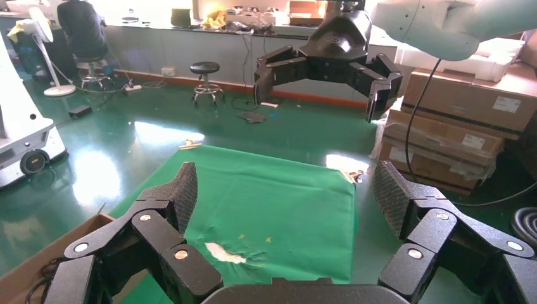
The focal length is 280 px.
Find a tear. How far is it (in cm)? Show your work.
Position in the image: (222, 256)
Edges: (205, 245), (240, 263)
Size in pixels = √((240 − 205)² + (263 − 245)²) = 39 px
True size ≈ 8.9 cm
Depth = focal length × true size / size in pixels = 280 × 8.9 / 39 = 63.9 cm
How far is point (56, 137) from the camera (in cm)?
213.5
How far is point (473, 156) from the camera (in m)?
1.686
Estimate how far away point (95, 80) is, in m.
3.691
